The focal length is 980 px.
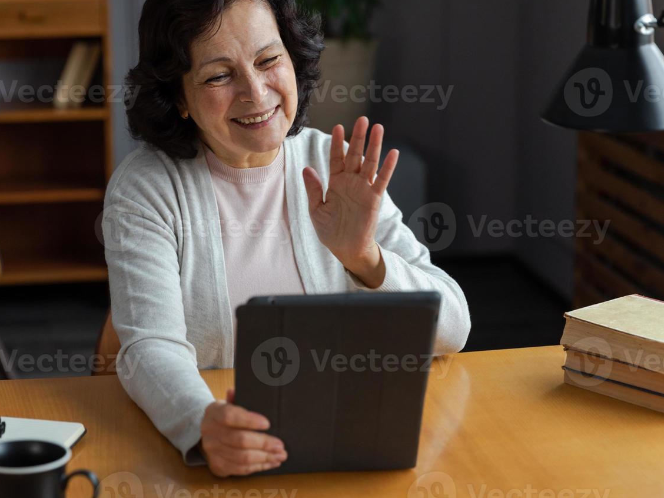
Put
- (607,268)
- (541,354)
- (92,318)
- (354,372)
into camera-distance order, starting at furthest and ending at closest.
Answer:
1. (92,318)
2. (607,268)
3. (541,354)
4. (354,372)

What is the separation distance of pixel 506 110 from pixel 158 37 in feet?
9.54

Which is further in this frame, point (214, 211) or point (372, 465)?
point (214, 211)

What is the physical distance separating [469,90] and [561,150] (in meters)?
0.63

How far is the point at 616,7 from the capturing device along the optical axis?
118 centimetres

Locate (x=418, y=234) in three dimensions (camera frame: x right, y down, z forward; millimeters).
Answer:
(358, -60, 4061)

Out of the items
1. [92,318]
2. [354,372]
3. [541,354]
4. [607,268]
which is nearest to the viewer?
[354,372]

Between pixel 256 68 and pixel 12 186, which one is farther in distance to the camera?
pixel 12 186

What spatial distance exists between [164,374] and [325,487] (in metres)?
0.30

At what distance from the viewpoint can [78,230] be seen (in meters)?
4.19

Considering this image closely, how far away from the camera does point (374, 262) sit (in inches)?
57.6

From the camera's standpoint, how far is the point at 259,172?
170 centimetres

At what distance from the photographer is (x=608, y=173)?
3133 millimetres

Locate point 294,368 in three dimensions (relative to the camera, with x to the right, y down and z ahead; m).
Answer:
(-0.04, 0.13, 1.08)

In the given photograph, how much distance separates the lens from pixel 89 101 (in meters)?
3.87

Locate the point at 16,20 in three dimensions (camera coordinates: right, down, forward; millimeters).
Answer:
(-1156, -838, 3580)

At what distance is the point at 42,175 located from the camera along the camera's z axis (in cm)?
407

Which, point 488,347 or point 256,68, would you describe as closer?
point 256,68

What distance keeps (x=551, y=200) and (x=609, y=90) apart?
2.85 m

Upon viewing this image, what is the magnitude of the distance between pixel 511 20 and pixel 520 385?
3103 millimetres

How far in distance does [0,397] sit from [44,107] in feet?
8.74

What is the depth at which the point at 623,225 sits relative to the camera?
305 centimetres

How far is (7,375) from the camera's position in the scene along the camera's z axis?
2.89 meters
